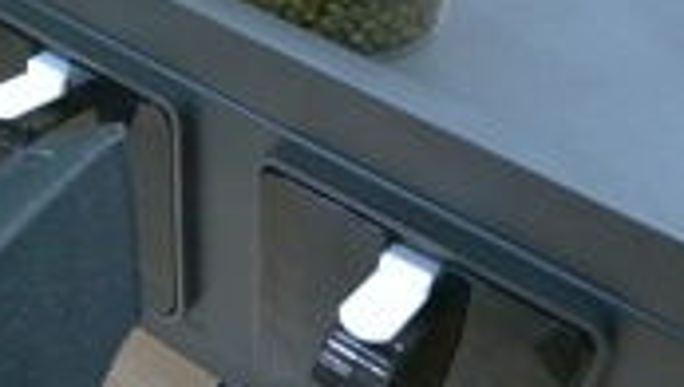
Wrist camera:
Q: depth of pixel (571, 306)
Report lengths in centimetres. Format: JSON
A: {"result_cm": 16.5}
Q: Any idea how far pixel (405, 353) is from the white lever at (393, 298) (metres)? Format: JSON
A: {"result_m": 0.011}
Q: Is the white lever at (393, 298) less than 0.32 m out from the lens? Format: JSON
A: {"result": true}
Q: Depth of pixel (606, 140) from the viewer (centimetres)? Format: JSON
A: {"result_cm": 19.6}
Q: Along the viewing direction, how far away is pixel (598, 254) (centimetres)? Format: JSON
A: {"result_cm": 15.8}
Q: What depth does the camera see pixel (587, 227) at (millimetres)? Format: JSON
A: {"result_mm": 156}
